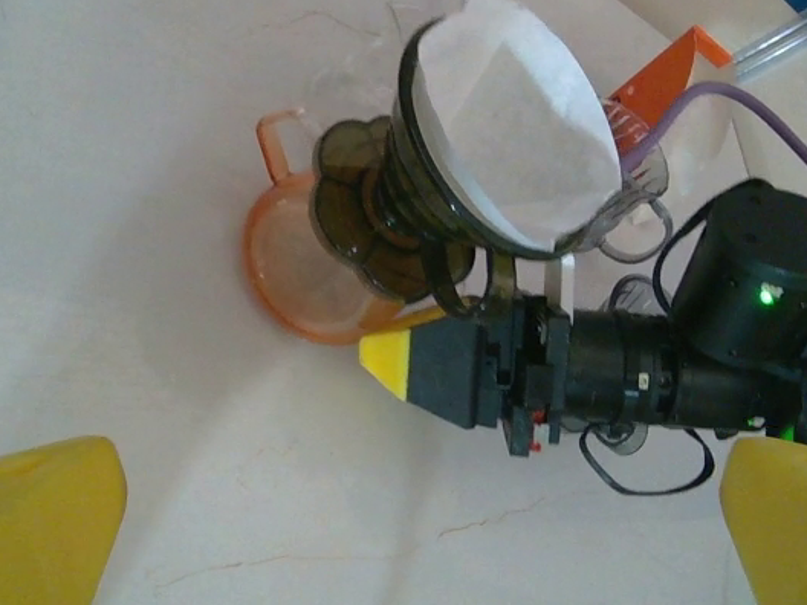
What's the range from the camera to the smoky dark dripper near (405, 191) in meters? 0.226
Find: distance between gripper tips and the white paper coffee filter near (514, 124). Answer in meters. 0.148
How far across, left or right, is the smoky dark dripper near (405, 191) from the jaws in meters? left 0.005
How far is the fingertip position from the orange cup near (291, 268) in meters? 0.261
